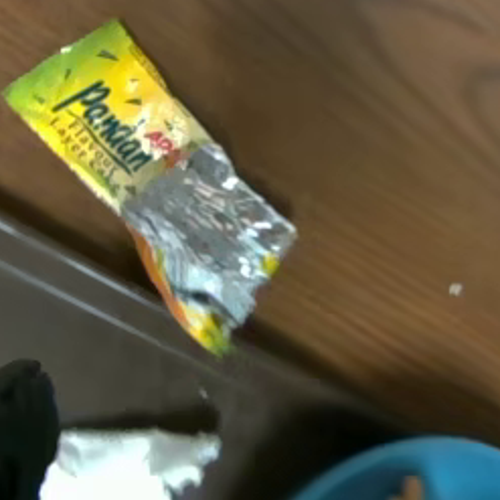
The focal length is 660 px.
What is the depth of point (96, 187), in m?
0.267
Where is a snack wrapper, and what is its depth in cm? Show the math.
Location: (92, 98)
Endpoints: (52, 58), (254, 295)
Apparent size = sqrt((254 - 52)**2 + (295 - 58)**2) = 311 px
Physical size ~ 13.1 cm
Distance from the camera = focal length * physical size / apparent size = 660 * 13.1 / 311 = 27.8 cm
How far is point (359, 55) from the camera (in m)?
0.352
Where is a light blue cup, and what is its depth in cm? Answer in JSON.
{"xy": [484, 490], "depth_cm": 29.5}
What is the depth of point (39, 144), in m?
0.267
